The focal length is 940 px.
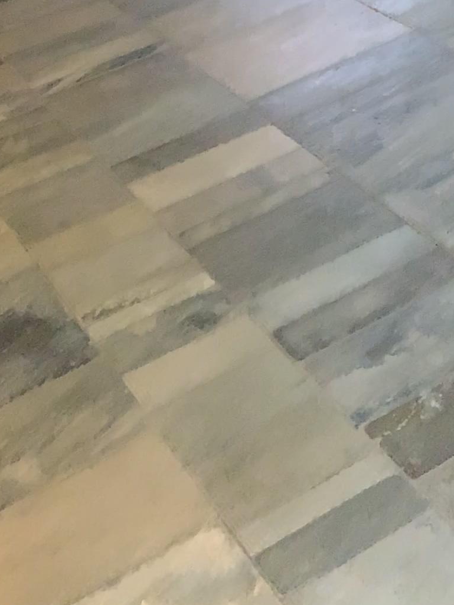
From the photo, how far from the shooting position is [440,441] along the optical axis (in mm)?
1735

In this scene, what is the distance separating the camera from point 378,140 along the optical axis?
2411 millimetres

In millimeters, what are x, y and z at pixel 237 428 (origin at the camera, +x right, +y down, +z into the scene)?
(17, 232, 1787)

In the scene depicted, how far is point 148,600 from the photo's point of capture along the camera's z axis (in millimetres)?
1551

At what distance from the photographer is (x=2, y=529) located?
1.66m

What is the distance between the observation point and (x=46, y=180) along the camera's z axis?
2.40 m

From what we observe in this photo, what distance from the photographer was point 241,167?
2.38 meters

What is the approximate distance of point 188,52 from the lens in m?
2.83

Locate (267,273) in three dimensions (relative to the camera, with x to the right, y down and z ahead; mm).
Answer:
(90, -65, 2087)

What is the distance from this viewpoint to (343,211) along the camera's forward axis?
2222mm

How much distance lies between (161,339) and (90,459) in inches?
12.5

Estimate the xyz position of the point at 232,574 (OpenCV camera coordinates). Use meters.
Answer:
(0.01, 0.44, 1.58)

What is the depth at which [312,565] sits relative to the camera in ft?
5.17
